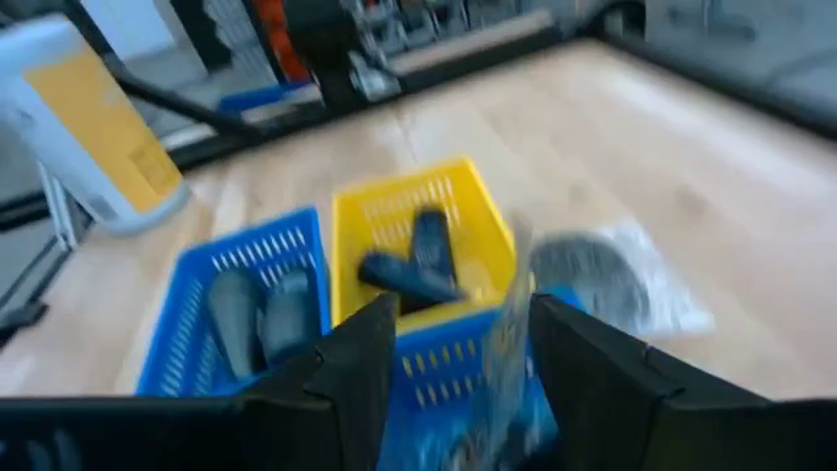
jaw tip to the yellow tray @ (375, 207) distance	242 millimeters
the blue tray @ (275, 247) side relative to gripper (left/right)	Left
remaining TCP advance to the blue tray @ (275, 247)	218 millimeters
